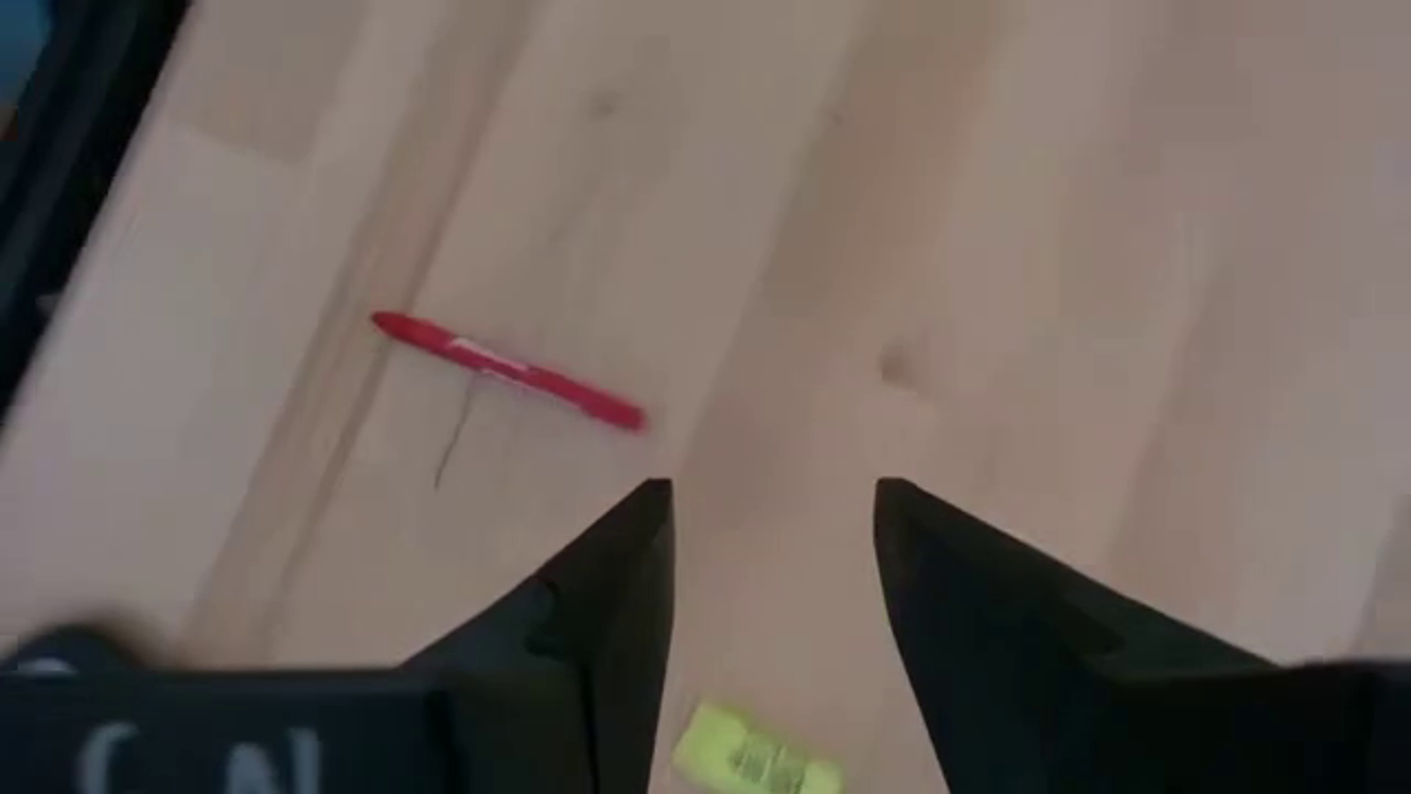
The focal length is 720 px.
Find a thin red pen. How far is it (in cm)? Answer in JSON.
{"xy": [508, 369], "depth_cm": 21.5}
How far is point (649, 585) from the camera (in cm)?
9.3
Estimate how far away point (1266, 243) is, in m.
0.244
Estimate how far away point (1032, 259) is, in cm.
23.5
